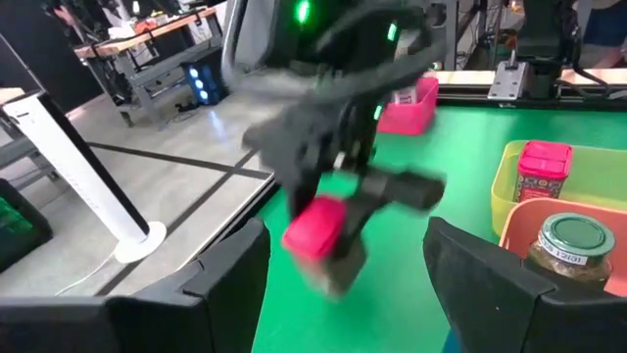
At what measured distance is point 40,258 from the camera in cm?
213.5

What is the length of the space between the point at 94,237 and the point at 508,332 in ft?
8.749

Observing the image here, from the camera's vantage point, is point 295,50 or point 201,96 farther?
point 201,96

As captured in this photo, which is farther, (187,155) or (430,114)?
(187,155)

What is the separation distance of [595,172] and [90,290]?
2.229m

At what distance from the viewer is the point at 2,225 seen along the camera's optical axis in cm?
214.1

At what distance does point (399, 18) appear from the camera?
215mm

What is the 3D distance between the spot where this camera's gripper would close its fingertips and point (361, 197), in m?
0.149

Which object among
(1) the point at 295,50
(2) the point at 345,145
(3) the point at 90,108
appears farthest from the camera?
(3) the point at 90,108

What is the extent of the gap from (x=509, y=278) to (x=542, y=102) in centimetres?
68.0

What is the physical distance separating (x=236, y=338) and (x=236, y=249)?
0.020 m

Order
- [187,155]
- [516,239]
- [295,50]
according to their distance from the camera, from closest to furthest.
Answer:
[295,50], [516,239], [187,155]

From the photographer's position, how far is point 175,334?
0.048 metres

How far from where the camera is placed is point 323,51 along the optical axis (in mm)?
200

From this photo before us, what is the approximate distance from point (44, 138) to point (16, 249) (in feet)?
4.311

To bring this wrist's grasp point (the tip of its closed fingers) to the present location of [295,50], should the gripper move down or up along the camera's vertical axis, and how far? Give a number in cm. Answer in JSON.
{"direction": "up", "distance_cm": 9.7}

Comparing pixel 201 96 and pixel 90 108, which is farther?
pixel 90 108

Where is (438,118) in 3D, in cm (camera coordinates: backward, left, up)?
(-66.6, -25.7, 12.9)

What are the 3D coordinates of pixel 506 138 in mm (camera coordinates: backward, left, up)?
(-555, -336, 72)

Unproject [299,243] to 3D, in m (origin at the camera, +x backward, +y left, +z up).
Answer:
(-0.273, 0.015, -0.055)

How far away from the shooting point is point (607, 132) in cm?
51.0

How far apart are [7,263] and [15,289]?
367 mm

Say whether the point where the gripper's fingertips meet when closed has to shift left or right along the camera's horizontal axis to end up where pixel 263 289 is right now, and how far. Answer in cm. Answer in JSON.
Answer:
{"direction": "left", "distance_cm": 2.6}

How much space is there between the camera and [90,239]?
2172 millimetres

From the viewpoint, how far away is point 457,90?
2.422ft

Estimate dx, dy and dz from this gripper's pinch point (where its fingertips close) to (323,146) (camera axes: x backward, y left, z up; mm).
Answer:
(-119, 5, 43)

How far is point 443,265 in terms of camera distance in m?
0.090
